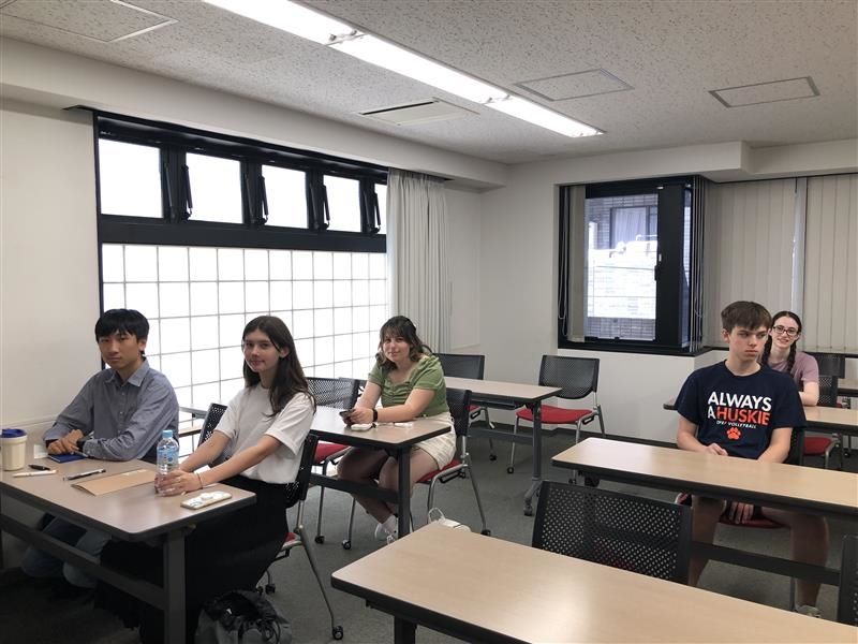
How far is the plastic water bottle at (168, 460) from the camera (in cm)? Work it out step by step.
Edges: (161, 434), (160, 489)
True size: about 20.2 cm
Size in pixels = sqrt((161 - 160)^2 + (489 - 434)^2) = 55 px
Focal length: about 650 px
Depth = focal length * true size / size in pixels = 650 * 20.2 / 55 = 238.7 cm
